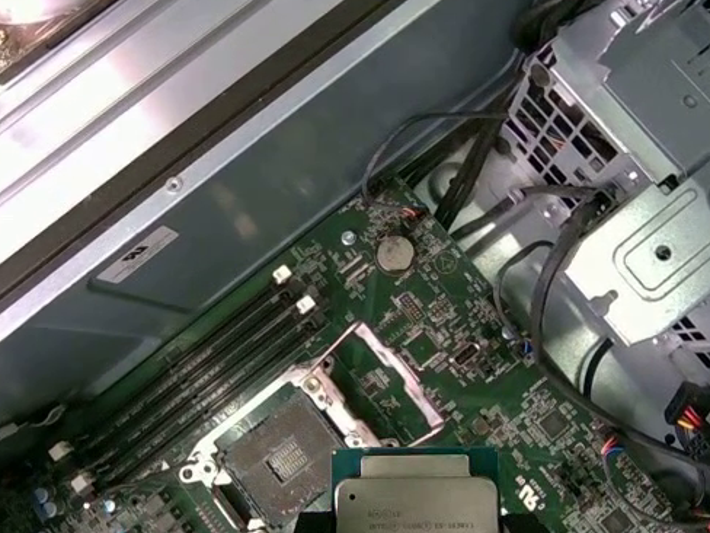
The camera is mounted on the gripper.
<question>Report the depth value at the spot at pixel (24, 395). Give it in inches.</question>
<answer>approximately 10.2 inches</answer>
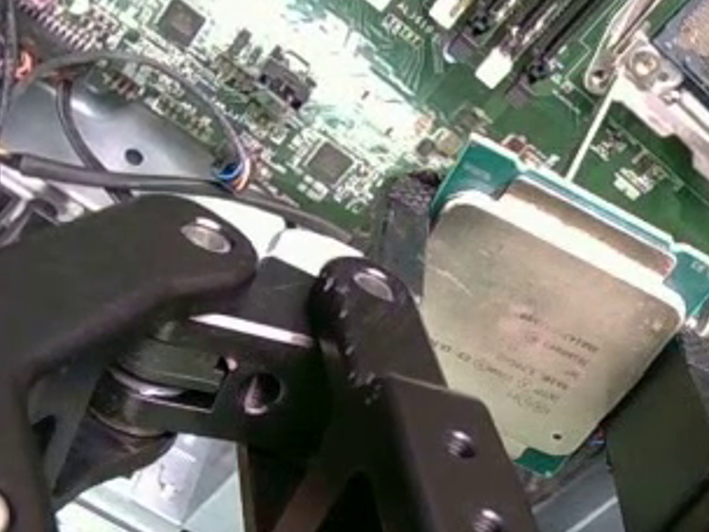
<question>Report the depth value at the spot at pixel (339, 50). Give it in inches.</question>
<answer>approximately 10.9 inches</answer>
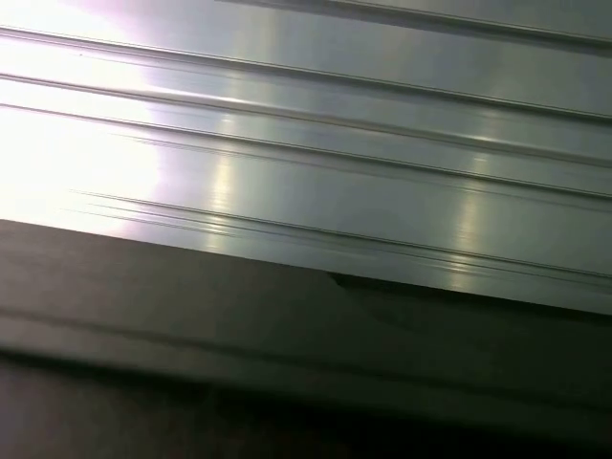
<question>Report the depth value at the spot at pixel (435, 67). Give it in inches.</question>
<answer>approximately 7.8 inches</answer>
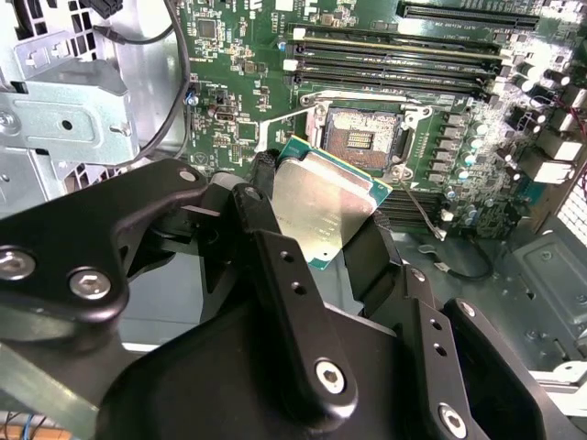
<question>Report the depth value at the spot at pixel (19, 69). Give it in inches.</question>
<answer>approximately 7.7 inches</answer>
